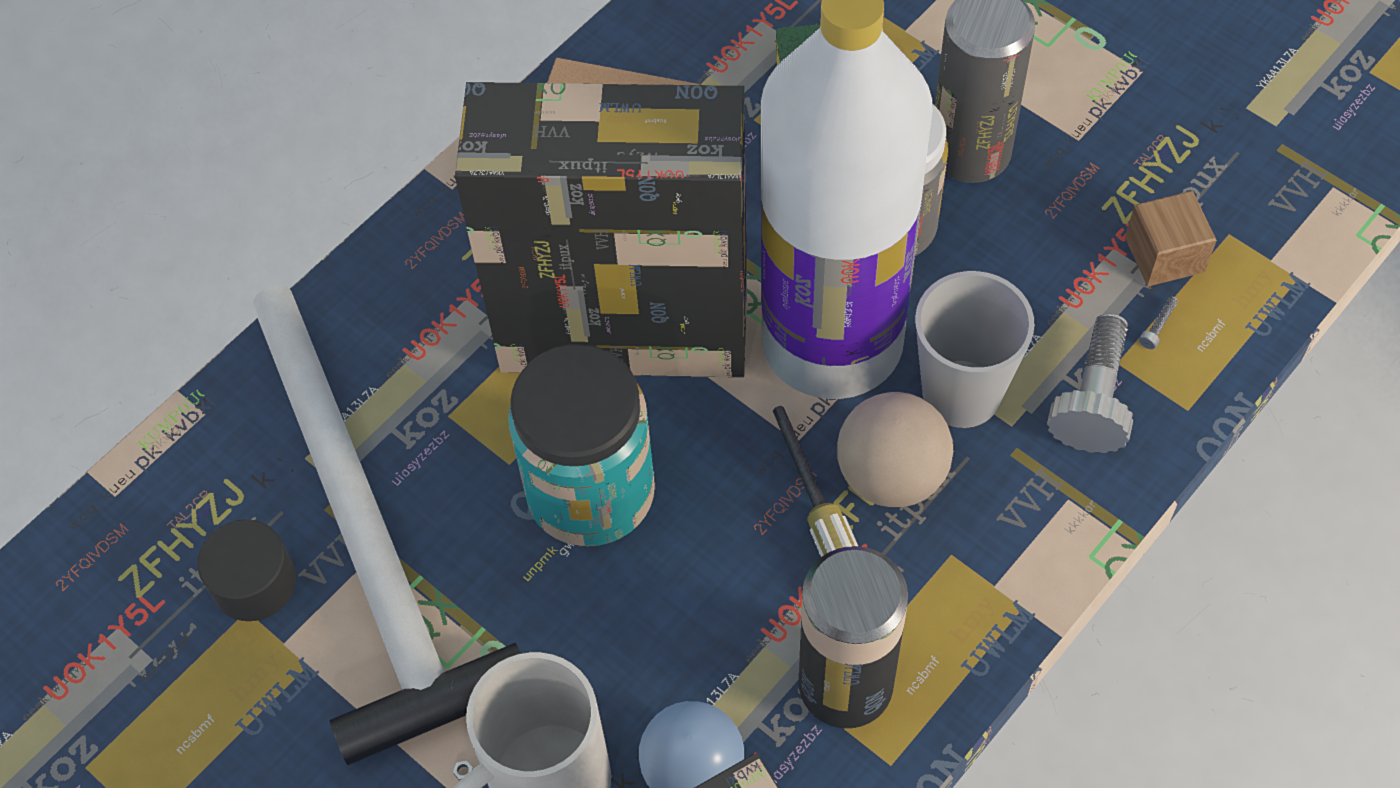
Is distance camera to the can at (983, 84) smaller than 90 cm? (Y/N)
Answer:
N
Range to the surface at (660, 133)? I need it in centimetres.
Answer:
103.3 cm
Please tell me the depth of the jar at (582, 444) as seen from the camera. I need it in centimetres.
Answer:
104.9 cm
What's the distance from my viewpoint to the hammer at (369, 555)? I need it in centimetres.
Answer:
112.0 cm
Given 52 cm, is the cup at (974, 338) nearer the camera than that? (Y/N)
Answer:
N
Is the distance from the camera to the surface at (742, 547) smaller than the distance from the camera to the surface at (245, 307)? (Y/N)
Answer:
Y
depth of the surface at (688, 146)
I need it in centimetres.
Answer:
102.8 cm
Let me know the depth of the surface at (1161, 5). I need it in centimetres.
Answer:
133.1 cm
